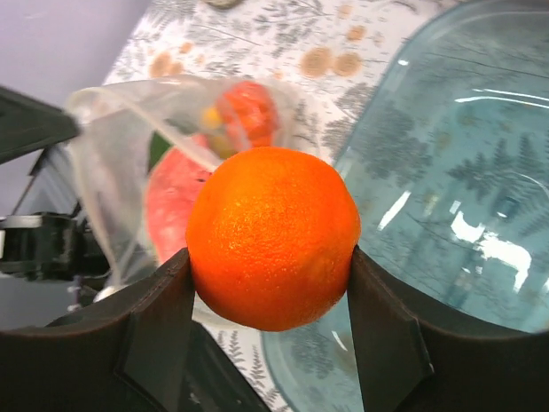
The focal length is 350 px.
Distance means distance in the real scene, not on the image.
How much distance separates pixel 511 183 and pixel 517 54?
0.397ft

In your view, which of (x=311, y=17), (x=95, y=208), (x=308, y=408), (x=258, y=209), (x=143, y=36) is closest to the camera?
(x=258, y=209)

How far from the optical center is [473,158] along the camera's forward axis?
1.035 feet

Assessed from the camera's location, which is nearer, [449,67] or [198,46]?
[449,67]

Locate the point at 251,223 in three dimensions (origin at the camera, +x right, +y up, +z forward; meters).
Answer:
(-0.008, -0.006, 0.116)

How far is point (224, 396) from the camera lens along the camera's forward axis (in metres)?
0.387

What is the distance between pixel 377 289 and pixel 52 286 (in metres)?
0.649

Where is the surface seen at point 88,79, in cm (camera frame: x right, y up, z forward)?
(-34.7, 23.6, 65.0)

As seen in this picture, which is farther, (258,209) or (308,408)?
(308,408)

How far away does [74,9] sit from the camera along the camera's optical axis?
57.6cm

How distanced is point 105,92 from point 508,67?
1.113 ft

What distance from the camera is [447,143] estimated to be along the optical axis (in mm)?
329

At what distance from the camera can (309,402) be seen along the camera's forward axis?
0.341 meters

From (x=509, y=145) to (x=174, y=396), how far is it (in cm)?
32.9

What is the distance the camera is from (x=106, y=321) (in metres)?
0.072

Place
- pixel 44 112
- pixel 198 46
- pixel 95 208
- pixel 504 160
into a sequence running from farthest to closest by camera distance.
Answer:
1. pixel 198 46
2. pixel 504 160
3. pixel 95 208
4. pixel 44 112

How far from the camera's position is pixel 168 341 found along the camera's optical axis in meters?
0.102

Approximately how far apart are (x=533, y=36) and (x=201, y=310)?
438 millimetres

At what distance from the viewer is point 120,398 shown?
0.234ft

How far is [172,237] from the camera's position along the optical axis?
276 mm

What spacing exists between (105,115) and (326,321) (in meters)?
0.269

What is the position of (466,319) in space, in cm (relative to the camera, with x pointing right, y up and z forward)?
(4.3, -2.5, 7.7)

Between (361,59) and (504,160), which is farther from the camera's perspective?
(361,59)
